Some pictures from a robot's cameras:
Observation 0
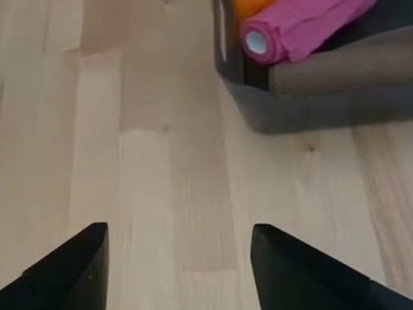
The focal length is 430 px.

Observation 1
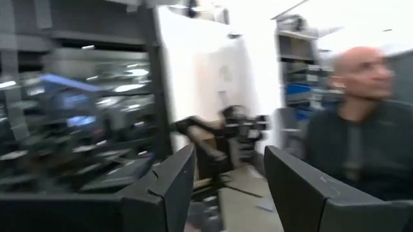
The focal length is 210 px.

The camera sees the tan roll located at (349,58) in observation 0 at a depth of 32.9 cm.
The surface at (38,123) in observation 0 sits 43.0 cm from the camera.
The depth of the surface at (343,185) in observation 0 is 34.2 cm.
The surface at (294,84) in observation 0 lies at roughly 33.3 cm from the camera.
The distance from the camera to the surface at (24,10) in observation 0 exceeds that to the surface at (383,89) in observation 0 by 20.5 cm.
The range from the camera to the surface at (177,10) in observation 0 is 45.9 cm.
